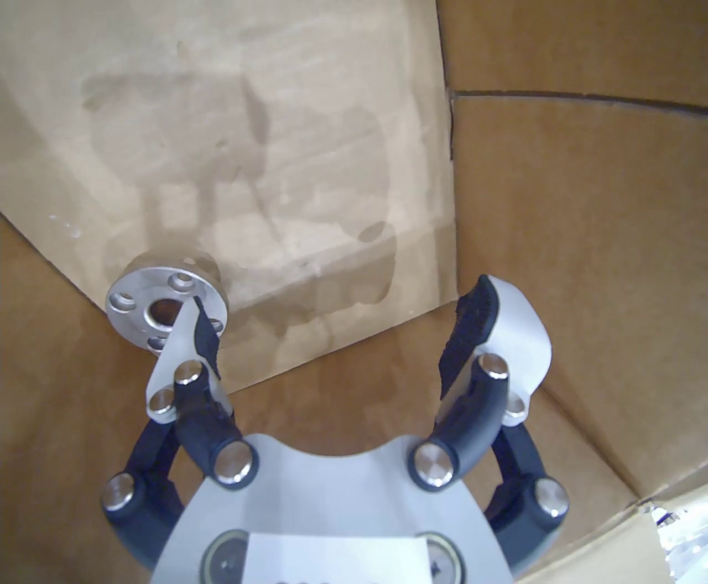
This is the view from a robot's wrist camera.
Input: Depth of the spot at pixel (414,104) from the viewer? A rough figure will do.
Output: 13 cm
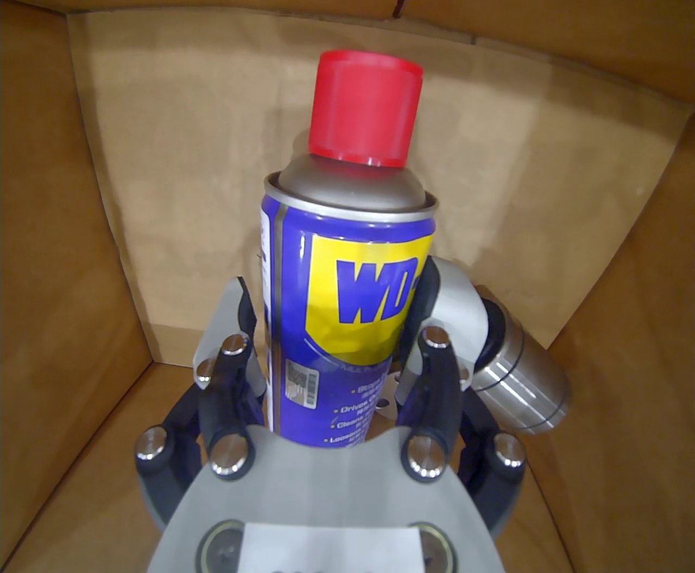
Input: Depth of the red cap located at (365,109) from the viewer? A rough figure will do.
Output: 7 cm
